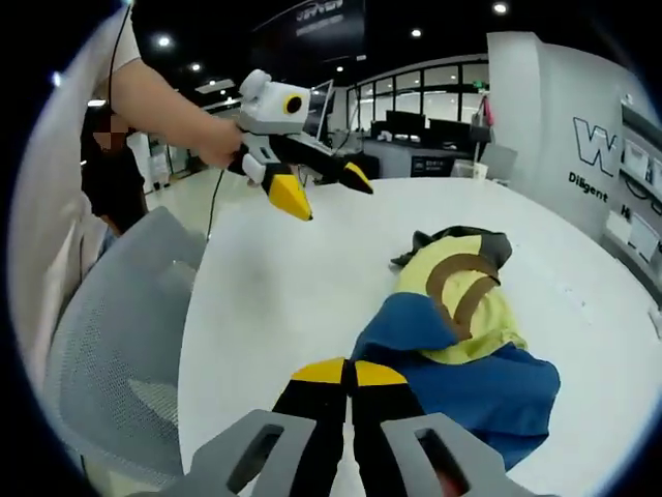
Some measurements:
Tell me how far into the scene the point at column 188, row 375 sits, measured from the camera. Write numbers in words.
Seven inches

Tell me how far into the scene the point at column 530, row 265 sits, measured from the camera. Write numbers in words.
Twelve inches

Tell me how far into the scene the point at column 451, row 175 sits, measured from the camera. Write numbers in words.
Eighty-one inches

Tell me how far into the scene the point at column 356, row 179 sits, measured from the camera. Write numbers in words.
Eleven inches

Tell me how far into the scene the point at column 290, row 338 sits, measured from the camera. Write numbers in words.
Nine inches

